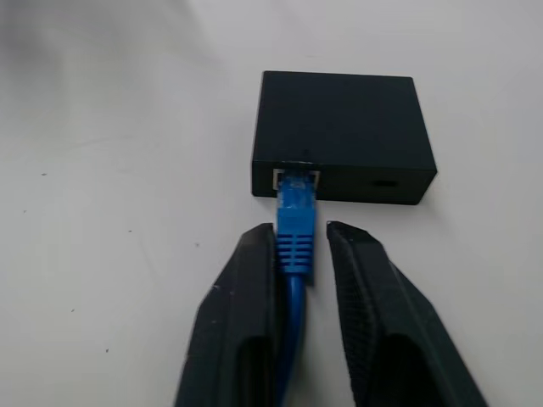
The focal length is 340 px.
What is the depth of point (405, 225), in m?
0.11
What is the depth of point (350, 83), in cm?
11.9
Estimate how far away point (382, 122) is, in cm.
10.9
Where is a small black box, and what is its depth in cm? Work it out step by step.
Location: (353, 129)
Endpoints: (256, 133), (429, 141)
Apparent span = sqrt((429 - 256)^2 + (141 - 133)^2) = 173 px
Actual span ≈ 5.5 cm
Distance = focal length * actual span / apparent span = 340 * 5.5 / 173 = 10.8 cm
